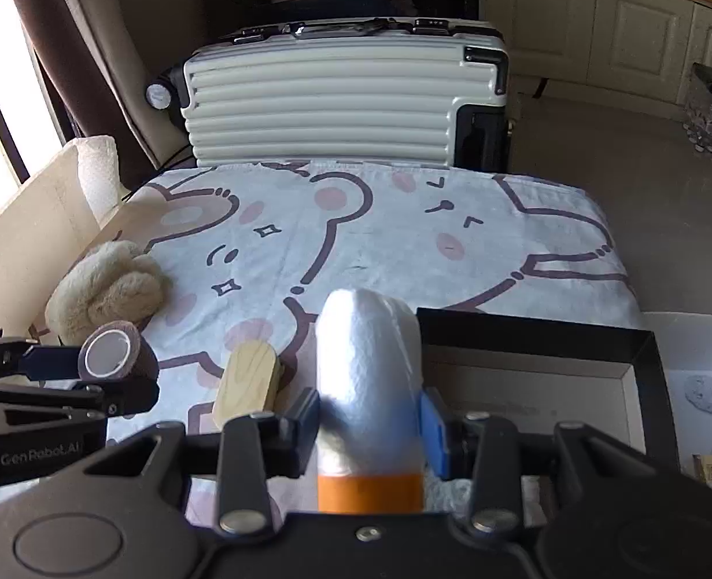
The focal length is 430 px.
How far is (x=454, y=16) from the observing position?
43.32 inches

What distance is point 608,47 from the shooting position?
3.409 ft

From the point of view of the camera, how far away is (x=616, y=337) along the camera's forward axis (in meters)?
0.30

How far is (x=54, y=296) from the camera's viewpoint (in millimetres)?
397

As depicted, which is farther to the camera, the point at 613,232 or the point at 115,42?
the point at 613,232

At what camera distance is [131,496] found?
57mm

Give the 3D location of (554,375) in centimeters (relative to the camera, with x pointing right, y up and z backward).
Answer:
(17.4, -7.6, -34.5)

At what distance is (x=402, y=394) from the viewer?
0.14m

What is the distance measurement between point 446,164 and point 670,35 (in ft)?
3.70

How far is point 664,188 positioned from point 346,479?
1097 mm

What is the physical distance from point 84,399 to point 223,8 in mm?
893

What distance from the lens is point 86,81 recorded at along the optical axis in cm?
52.2

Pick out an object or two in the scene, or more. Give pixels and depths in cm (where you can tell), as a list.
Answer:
- box (648, 382): 28.1 cm
- white plastic-film roll (367, 382)

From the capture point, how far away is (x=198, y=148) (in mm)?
654

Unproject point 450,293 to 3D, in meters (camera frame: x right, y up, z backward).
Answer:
(0.096, -0.004, -0.428)

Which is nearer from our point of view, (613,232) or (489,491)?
(489,491)

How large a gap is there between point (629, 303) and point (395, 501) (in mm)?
399
